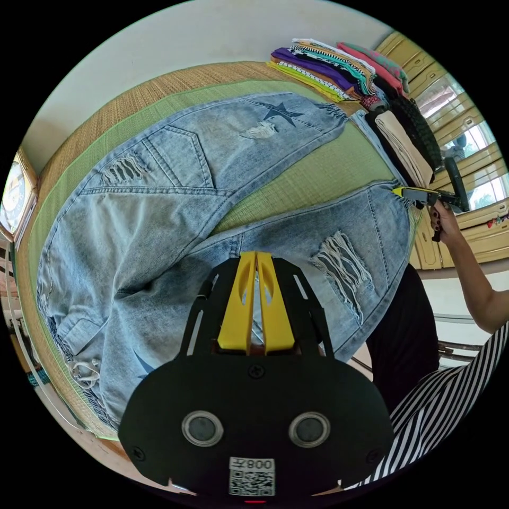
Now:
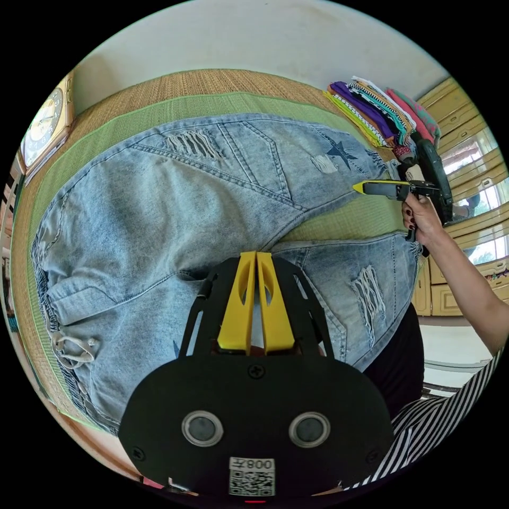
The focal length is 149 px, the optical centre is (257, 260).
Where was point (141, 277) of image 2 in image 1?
[108, 302]
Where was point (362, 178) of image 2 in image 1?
[313, 132]
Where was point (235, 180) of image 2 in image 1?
[160, 190]
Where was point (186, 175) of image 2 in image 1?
[120, 204]
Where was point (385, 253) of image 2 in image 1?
[361, 212]
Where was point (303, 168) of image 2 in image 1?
[231, 148]
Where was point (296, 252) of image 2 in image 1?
[227, 242]
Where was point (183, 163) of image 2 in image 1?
[116, 193]
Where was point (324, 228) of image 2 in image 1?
[263, 205]
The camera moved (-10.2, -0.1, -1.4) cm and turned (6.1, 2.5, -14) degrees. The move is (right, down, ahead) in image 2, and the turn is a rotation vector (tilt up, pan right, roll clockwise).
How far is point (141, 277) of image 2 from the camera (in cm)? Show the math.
Same point in image 1: (108, 302)
Lens distortion: too large to triangulate
Depth by eye ~ 15.1 cm
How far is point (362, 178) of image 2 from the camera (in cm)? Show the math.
Same point in image 1: (313, 132)
Lens distortion: too large to triangulate
Depth by eye ~ 31.8 cm
